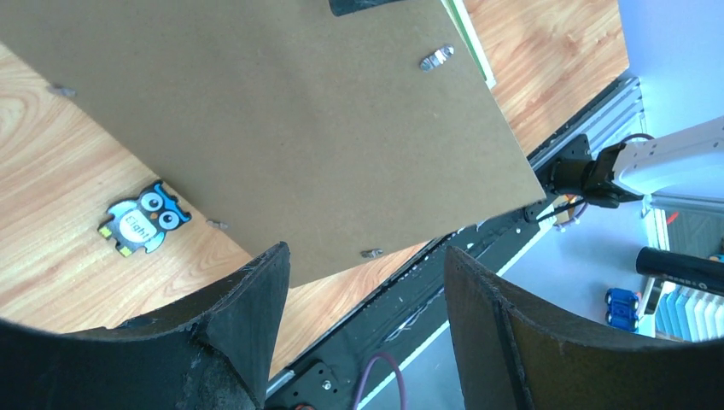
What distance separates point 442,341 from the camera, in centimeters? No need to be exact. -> 59 centimeters
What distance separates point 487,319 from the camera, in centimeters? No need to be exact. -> 9 centimeters
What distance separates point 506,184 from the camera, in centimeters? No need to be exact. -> 24 centimeters
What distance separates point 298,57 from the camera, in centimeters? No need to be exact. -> 21 centimeters
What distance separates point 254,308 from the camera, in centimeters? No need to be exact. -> 10 centimeters
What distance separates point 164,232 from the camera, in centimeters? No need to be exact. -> 36 centimeters
